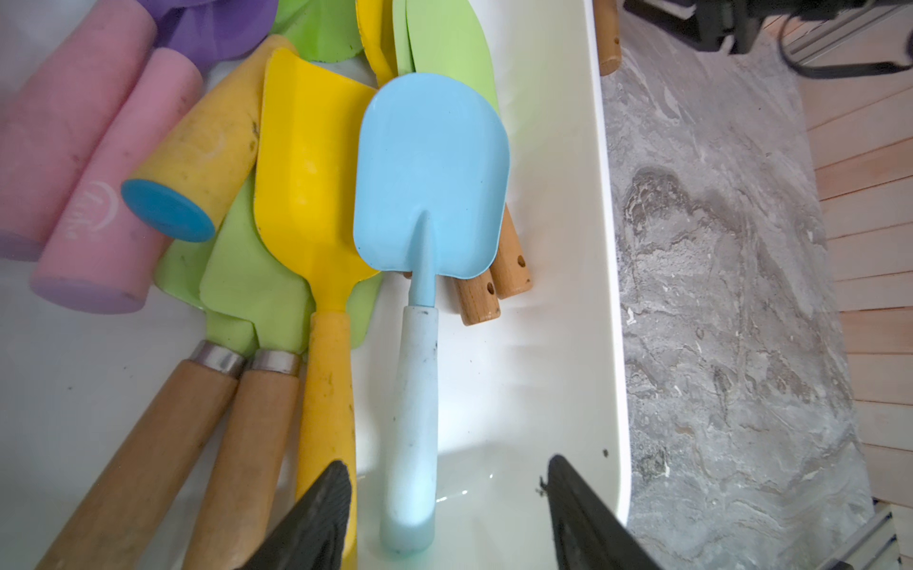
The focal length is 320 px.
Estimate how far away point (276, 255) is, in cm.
13.3
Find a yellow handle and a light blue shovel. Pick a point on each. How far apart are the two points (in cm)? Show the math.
Yellow handle: at (328, 410), depth ≈ 12.8 cm
Light blue shovel: at (432, 143), depth ≈ 14.3 cm
Difference in the image plane ≈ 11.4 cm
Depth difference = 14.3 − 12.8 = 1.5 cm
Distance = √(difference in the image plane² + depth difference²) = √(11.4² + 1.5²) = 11.5 cm
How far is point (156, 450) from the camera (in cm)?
10.9
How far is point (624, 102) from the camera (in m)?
0.30
